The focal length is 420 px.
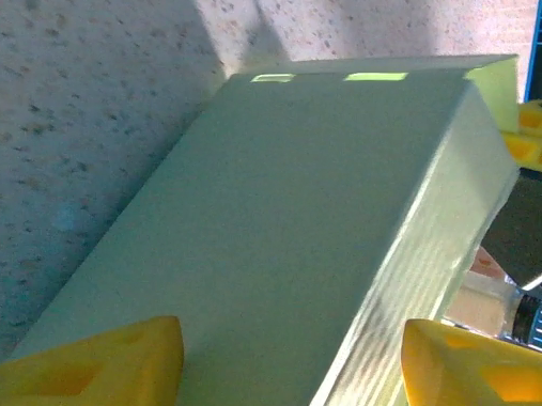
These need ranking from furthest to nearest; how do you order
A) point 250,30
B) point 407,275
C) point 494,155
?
1. point 250,30
2. point 494,155
3. point 407,275

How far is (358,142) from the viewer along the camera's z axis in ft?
0.373

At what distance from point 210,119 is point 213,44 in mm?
37

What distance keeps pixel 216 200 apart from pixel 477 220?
79mm

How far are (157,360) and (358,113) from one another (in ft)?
0.274

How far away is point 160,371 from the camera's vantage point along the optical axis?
3.22 inches

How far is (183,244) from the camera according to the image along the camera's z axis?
0.127 meters

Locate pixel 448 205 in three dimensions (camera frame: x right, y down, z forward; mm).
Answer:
(46, 1, 106)

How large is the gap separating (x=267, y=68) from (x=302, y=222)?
11.2cm

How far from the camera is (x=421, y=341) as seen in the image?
0.261 ft

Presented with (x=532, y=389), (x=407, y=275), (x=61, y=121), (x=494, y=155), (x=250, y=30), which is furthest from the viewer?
(x=250, y=30)

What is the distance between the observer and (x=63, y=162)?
0.478ft

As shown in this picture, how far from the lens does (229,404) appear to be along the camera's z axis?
0.290 ft

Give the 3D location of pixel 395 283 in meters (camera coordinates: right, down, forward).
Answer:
(0.028, 0.018, 0.095)

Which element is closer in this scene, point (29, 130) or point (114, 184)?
point (29, 130)

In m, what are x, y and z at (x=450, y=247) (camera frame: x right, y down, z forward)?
(0.049, 0.012, 0.111)

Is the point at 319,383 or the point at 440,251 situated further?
the point at 440,251

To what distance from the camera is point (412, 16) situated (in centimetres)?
30.0

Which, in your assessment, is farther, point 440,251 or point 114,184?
point 114,184

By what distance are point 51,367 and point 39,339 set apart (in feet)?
0.262

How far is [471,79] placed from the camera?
107 mm

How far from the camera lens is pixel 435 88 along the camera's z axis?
11.0cm

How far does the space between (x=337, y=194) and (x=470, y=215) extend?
4.1 cm
